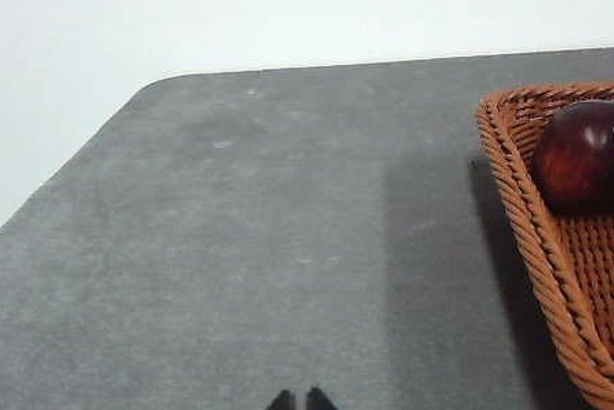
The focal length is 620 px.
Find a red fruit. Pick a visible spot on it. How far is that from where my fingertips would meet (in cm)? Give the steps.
Where the fingertips would meet: at (306, 408), depth ≈ 12.3 cm
Red fruit: at (589, 167), depth ≈ 34.1 cm
Forward = object depth - fingertip depth = 34.1 - 12.3 = 21.8 cm
Right of the fingertips ≈ 15.5 cm
Down from the fingertips ≈ -7.8 cm
Distance = sqrt(forward^2 + right^2 + down^2) = sqrt(21.8^2 + 15.5^2 + (-7.8)^2) = 27.9 cm
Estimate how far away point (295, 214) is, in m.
0.430
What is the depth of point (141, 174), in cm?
51.3
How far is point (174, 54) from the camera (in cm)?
72.2
